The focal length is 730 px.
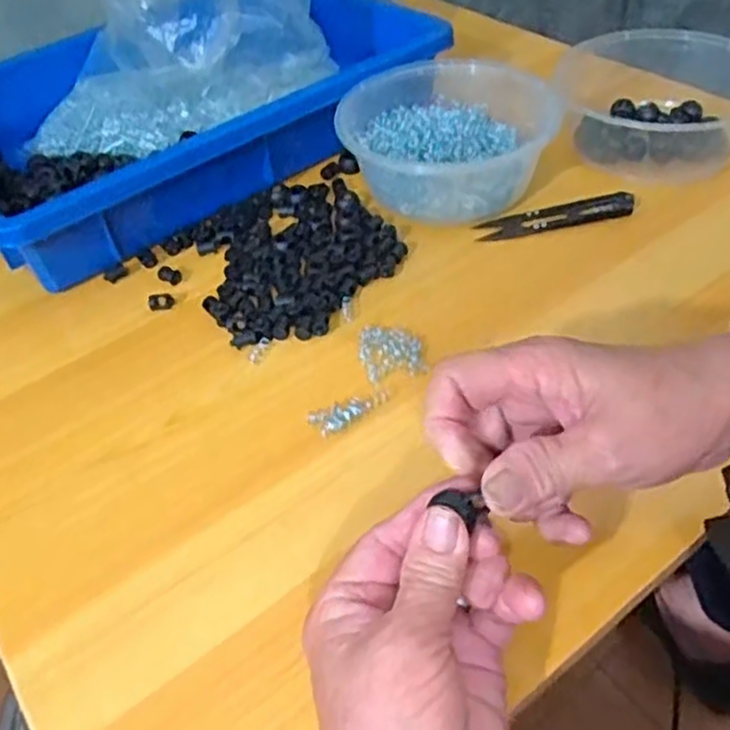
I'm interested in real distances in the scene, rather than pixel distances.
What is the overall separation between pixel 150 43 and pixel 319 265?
0.21 m

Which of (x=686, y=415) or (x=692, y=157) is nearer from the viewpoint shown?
(x=686, y=415)

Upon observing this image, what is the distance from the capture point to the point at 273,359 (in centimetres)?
40.9

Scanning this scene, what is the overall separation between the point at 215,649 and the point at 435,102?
0.40 meters

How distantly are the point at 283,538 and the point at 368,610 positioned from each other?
0.09 m

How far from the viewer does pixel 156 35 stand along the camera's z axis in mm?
499

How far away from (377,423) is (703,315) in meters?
0.20

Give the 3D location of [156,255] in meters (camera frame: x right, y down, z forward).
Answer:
(-0.139, -0.073, 0.489)

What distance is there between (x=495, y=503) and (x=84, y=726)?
0.583 feet

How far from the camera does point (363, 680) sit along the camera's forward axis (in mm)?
226

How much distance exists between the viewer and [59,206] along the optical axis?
1.413 ft

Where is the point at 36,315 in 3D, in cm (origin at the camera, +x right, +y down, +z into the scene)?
(-20.5, -3.1, 45.7)

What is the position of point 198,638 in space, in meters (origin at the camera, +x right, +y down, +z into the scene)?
(-0.069, 0.112, 0.302)

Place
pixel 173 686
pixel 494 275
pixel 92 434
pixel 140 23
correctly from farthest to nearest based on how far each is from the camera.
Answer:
pixel 140 23, pixel 494 275, pixel 92 434, pixel 173 686

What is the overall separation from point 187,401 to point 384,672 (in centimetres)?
21.2

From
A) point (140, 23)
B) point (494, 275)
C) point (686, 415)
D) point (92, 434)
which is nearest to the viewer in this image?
point (686, 415)

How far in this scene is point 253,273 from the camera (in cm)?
45.3

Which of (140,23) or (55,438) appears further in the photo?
(140,23)

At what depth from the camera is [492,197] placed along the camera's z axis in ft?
1.54

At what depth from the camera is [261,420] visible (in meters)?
0.38

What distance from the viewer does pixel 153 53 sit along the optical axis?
0.52 meters

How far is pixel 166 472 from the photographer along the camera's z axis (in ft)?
1.19

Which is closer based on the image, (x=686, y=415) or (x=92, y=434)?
(x=686, y=415)
